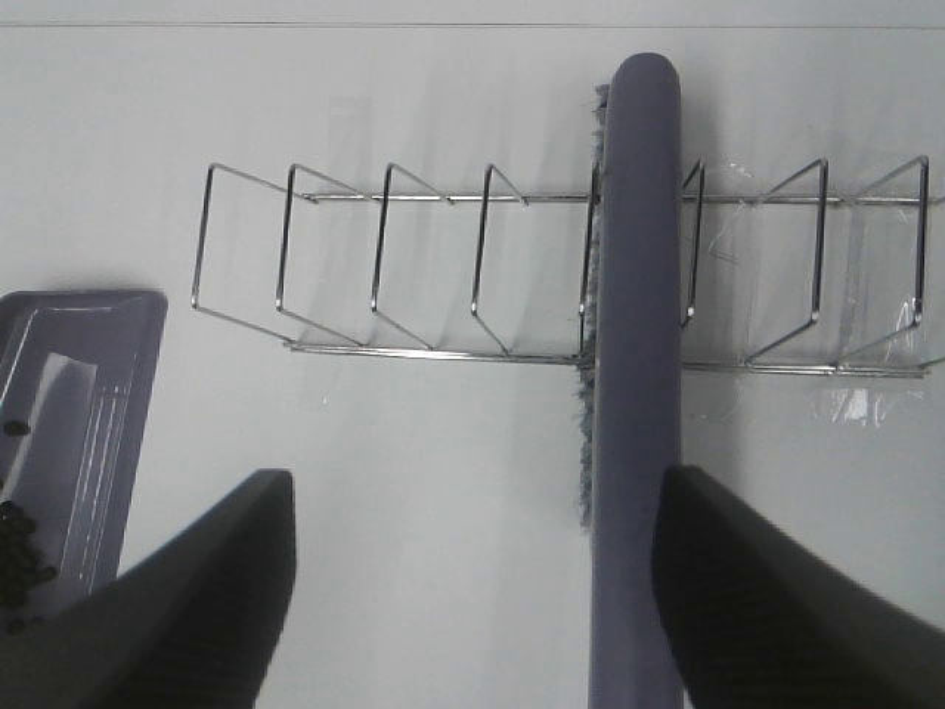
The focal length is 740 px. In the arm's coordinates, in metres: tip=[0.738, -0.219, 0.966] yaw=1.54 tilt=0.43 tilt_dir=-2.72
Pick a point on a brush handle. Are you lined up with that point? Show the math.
Brush handle: pixel (635, 384)
Going straight down, the gripper lands at: (559, 404)
Error right in the image: about 0.032 m
Error up in the image: about 0.015 m
Image right, in the arm's axes = (cos(yaw), sin(yaw)) = (cos(1.54), sin(1.54)) = (0.031, 1.000)
Image up, in the arm's axes = (-sin(yaw), cos(yaw)) = (-1.000, 0.031)
Move = error right * image right + error up * image up = 0.032 * (0.031, 1.000) + 0.015 * (-1.000, 0.031) = (-0.014, 0.032) m
Target = tip + move = (0.738, -0.219) + (-0.014, 0.032) = (0.724, -0.187) m
Distance to move = sqrt((-0.014)^2 + 0.032^2) = 0.035 m
Lined up (within 0.02 m)? 0.035 >= 0.02, so no
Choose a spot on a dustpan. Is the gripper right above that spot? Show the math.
Dustpan: pixel (73, 429)
Going straight down, the gripper lands at: (559, 404)
Error right in the image: about -0.263 m
Error up in the image: about -0.018 m
Image right, in the arm's axes = (cos(yaw), sin(yaw)) = (cos(1.54), sin(1.54)) = (0.031, 1.000)
Image up, in the arm's axes = (-sin(yaw), cos(yaw)) = (-1.000, 0.031)
Move = error right * image right + error up * image up = -0.263 * (0.031, 1.000) + (-0.018) * (-1.000, 0.031) = (0.010, -0.264) m
Target = tip + move = (0.738, -0.219) + (0.010, -0.264) = (0.748, -0.483) m
Distance to move = sqrt(0.010^2 + (-0.264)^2) = 0.264 m
Lined up (within 0.02 m)? 0.264 >= 0.02, so no
